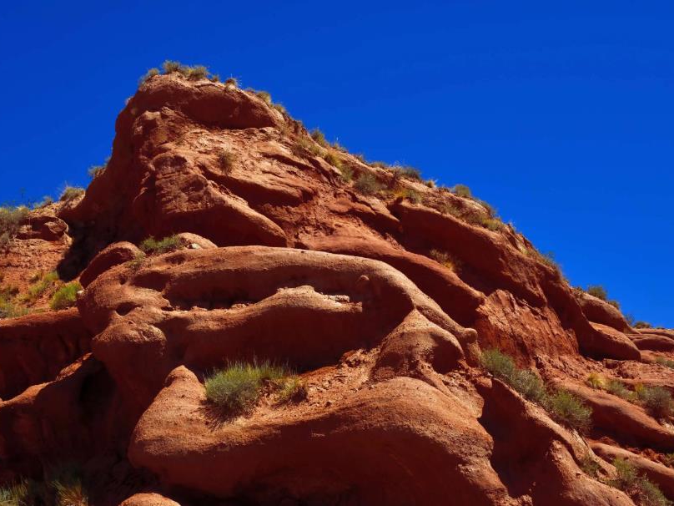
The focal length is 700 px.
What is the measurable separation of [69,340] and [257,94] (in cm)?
986

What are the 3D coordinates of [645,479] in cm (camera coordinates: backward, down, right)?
(-1132, 364, 495)

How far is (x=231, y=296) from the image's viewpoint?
40.2 feet

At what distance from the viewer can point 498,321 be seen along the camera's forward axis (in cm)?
1667

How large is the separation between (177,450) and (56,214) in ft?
48.4

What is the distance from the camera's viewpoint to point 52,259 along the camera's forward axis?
19.9 m

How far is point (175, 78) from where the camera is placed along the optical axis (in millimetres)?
19606

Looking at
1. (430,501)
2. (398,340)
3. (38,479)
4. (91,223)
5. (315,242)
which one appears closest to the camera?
(430,501)

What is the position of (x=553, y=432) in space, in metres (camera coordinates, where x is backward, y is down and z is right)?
(-9.48, 2.42, 2.91)

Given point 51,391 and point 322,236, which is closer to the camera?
point 51,391

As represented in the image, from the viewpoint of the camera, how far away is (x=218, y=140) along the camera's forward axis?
1816cm

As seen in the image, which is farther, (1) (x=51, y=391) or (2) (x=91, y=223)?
(2) (x=91, y=223)

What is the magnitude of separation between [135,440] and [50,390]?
4166 mm

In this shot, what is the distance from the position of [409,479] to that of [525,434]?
1835 millimetres

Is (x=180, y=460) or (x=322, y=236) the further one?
(x=322, y=236)

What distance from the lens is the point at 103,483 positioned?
36.2 ft

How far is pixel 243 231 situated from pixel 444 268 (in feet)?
15.2

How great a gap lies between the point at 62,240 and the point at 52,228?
0.64 m

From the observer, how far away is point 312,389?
10.2 m

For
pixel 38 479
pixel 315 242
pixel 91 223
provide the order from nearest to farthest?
pixel 38 479 → pixel 315 242 → pixel 91 223

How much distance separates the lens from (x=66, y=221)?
21.1m

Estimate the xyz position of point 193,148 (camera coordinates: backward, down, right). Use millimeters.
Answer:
(-17598, -2626, -3588)

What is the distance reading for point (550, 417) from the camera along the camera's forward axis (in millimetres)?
10846
